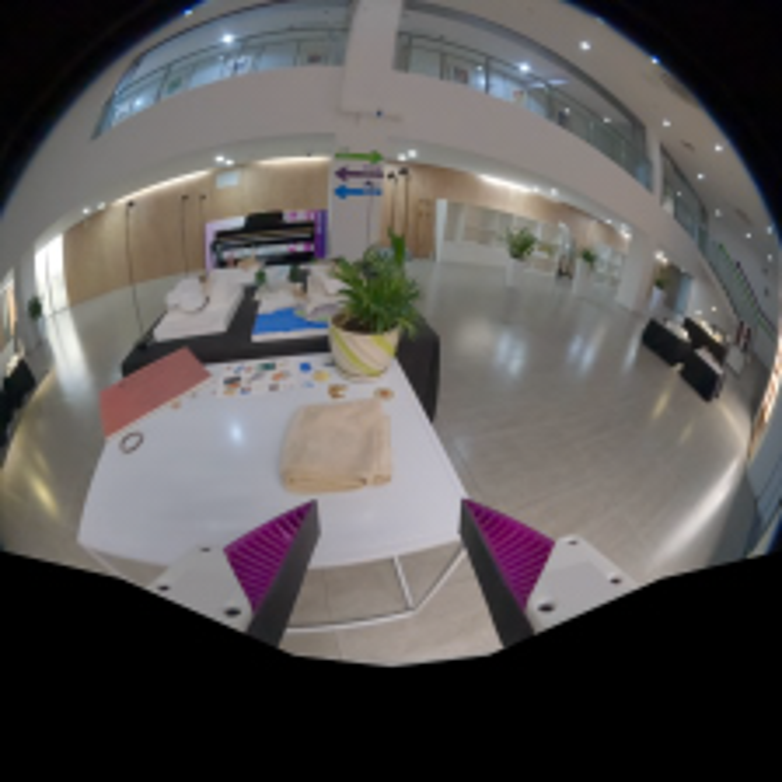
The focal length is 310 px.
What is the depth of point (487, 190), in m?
5.17
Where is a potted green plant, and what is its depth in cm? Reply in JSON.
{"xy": [378, 294], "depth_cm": 66.6}
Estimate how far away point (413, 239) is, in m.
5.56
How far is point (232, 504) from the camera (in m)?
0.45
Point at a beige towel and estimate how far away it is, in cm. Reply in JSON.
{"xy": [340, 445], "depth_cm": 57.1}
